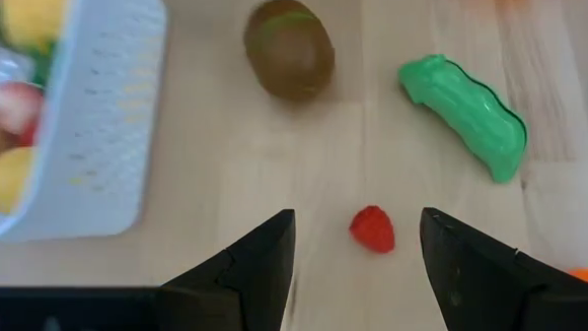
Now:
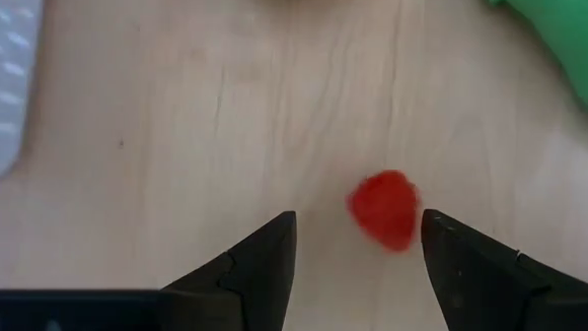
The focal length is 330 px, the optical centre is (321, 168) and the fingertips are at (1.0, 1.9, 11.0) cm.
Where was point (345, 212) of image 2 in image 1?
[345, 235]
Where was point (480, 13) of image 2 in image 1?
[409, 111]
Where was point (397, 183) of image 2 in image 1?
[376, 213]
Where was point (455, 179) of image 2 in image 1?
[409, 208]
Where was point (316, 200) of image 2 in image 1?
[325, 229]
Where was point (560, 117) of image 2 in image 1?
[465, 168]
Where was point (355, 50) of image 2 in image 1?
[340, 137]
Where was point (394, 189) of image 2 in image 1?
[375, 216]
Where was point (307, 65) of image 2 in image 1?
[312, 148]
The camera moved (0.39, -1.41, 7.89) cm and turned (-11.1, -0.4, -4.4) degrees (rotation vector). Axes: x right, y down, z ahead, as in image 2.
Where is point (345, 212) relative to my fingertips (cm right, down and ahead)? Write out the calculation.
Same point in image 1: (345, 235)
Lens distortion: small
Corrected for the turn = (345, 235) rotated by (11.1, 0.4, 4.4) degrees = (344, 172)
Disparity in y = 172 − 212 = -40 px
Pixels from centre = 172 − 168 = 4 px
Depth = (focal length × move down − pixels from centre × move ahead) ÷ disparity = (330 × (-1.41) − 4 × 7.89) ÷ (-40) = (-465.3 − 31.56) ÷ (-40) = -496.86 ÷ (-40) = 12.4 cm
Right of the camera = (x − centre x) × depth ÷ focal length = (345 − 321) × 12.4 ÷ 330 = 0.9 cm
Down from the camera = (y − centre y) × depth ÷ focal length = (212 − 168) × 12.4 ÷ 330 = 1.7 cm
Offset = (right, down, depth) − fingertips = (0.9, 1.7, 12.4) − (1.0, 1.9, 11.0) = (-0.1, -0.2, 1.4) cm
If I closed now, would that point be between the fingertips? maybe
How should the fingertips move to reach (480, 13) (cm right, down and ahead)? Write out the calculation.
Same point in image 1: (409, 111)
Lens distortion: small
Corrected for the turn = (409, 111) rotated by (11.1, 0.4, 4.4) degrees = (423, 49)
Disparity in x = 423 − 480 = -57 px
Pixels from centre = 423 − 321 = 102 px
Depth = (focal length × move right − pixels from centre × move ahead) ÷ disparity = (330 × 0.39 − 102 × 7.89) ÷ (-57) = (128.7 − 804.78) ÷ (-57) = -676.08 ÷ (-57) = 11.9 cm
Right of the camera = (x − centre x) × depth ÷ focal length = (480 − 321) × 11.9 ÷ 330 = 5.7 cm
Down from the camera = (y − centre y) × depth ÷ focal length = (13 − 168) × 11.9 ÷ 330 = -5.6 cm
Offset = (right, down, depth) − fingertips = (5.7, -5.6, 11.9) − (1.0, 1.9, 11.0) = (4.7, -7.5, 0.9) cm
If I closed now, would that point be between the fingertips? no
